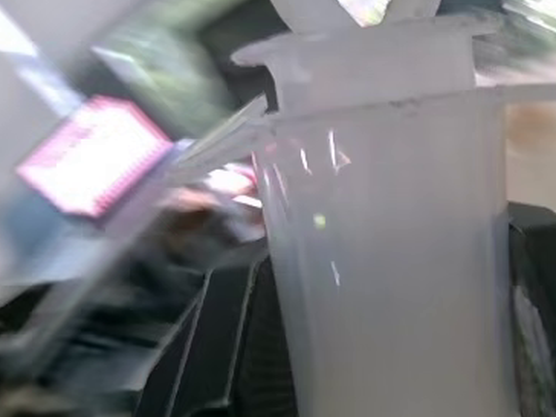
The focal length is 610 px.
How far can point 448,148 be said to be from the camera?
76 mm

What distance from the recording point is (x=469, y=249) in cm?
7.8

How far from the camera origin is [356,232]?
0.254 ft

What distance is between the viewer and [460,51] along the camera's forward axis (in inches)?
3.08

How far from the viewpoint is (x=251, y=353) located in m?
0.073

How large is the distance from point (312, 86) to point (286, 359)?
1.53 inches

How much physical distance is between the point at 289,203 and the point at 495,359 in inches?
1.42

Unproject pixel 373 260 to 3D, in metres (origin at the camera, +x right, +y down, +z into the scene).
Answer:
(0.012, 0.007, 0.078)

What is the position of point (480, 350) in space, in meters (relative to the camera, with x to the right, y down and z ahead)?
(0.028, 0.020, 0.081)

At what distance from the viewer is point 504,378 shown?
8.3cm

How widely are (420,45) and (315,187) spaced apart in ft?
0.074

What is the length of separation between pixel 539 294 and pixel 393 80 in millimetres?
32

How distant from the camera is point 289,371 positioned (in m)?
0.088

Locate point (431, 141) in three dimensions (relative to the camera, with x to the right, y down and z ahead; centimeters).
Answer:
(1.9, -0.9, 7.5)

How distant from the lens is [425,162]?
76 mm

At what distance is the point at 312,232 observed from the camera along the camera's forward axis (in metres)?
0.079

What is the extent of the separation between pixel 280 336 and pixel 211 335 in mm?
15
